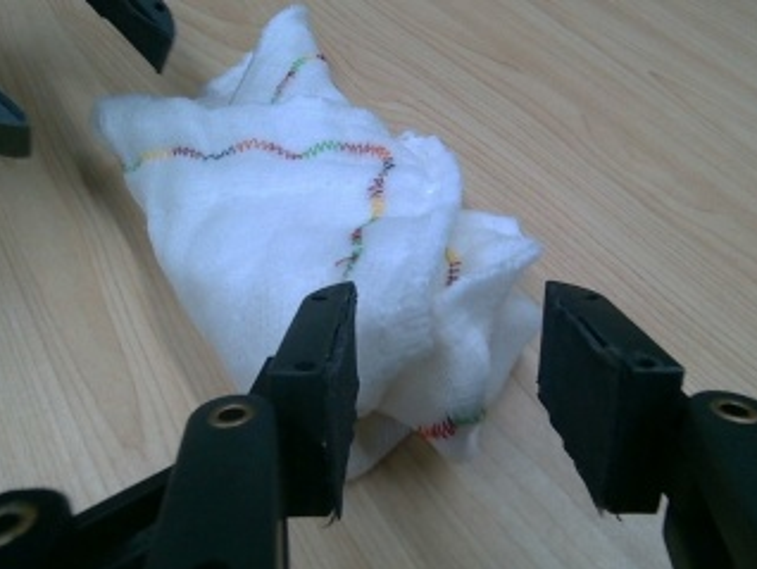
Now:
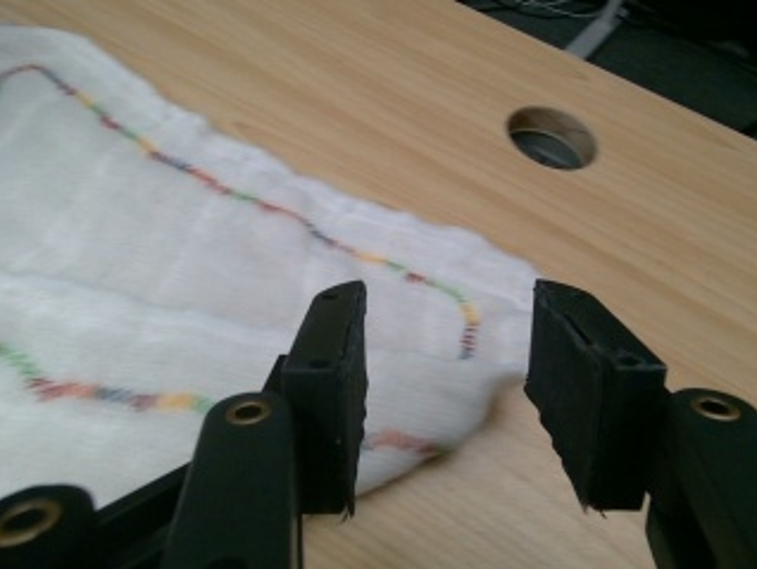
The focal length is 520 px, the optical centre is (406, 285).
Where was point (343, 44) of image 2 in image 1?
[737, 27]
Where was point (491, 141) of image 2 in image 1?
out of view
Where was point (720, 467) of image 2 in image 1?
on the gripper
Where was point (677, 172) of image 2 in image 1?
out of view
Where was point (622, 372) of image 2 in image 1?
on the gripper
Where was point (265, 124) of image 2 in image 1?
[676, 79]
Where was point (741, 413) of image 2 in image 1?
on the gripper
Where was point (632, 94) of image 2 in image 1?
out of view
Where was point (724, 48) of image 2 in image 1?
out of view
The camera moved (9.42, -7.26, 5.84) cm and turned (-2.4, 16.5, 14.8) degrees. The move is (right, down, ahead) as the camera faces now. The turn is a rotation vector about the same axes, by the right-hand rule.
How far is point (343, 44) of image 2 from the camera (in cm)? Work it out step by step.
In image 1: (737, 27)
Lens distortion: small
Corrected for the turn = (737, 27) rotated by (2.4, -16.5, -14.8) degrees = (492, -23)
Parallax in x = 492 - 343 = 149 px
Pixels from centre = 492 - 406 = 86 px
Depth = (focal length · move right - pixels from centre · move ahead) / parallax = (520 · 9.42 - 86 · 5.84) / 149 = (4898.4 - 502.24) / 149 = 4396.16 / 149 = 29.5 cm
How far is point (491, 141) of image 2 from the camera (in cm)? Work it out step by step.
In image 1: out of view, so can't triangulate
Estimated depth ≈ 26.2 cm
